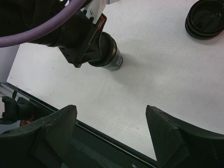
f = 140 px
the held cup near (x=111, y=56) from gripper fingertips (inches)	8.0
